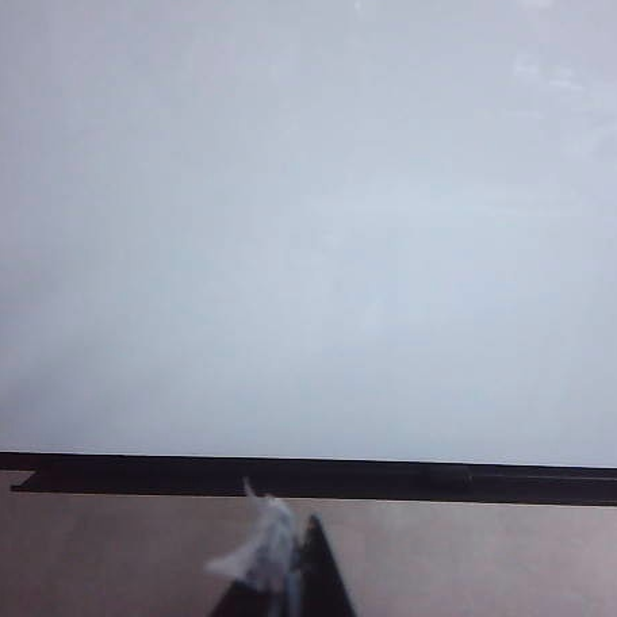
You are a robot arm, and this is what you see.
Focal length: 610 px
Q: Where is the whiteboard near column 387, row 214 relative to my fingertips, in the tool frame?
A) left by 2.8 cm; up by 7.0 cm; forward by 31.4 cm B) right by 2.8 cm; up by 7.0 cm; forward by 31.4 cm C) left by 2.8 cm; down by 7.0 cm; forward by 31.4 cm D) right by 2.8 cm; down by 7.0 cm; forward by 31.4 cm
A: D
